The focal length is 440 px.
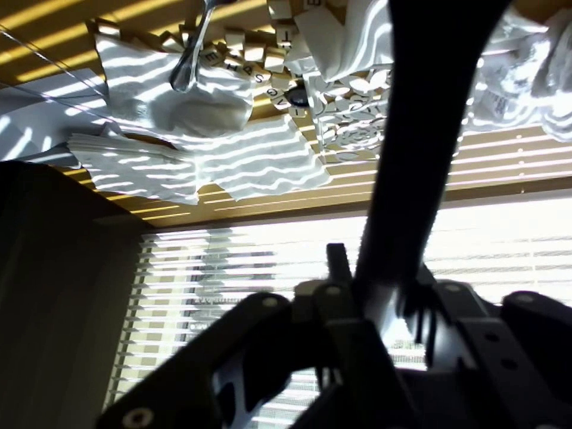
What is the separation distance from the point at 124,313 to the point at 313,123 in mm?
590

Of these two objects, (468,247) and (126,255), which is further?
(126,255)

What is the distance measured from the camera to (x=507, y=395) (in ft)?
0.253

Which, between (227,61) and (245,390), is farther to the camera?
(227,61)

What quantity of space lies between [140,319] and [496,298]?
0.634 metres

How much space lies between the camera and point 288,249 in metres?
0.777

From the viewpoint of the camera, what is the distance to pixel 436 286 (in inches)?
5.11

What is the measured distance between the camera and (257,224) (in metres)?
0.819

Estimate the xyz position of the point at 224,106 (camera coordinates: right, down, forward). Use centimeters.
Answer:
(-7.0, -12.2, 49.7)

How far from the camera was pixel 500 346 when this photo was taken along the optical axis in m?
0.094

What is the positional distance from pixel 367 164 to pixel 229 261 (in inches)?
13.65

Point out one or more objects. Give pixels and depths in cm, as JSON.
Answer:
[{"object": "metal spoon", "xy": [194, 54], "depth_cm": 43.4}, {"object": "dark handle", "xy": [421, 119], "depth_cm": 9.5}]

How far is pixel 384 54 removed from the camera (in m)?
0.390

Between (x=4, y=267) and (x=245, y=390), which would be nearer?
(x=245, y=390)

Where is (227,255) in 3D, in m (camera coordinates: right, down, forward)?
(-0.110, 0.077, 0.827)

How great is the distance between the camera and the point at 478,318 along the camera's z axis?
107mm

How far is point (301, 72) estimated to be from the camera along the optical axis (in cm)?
43.1

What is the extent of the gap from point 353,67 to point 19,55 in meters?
0.351
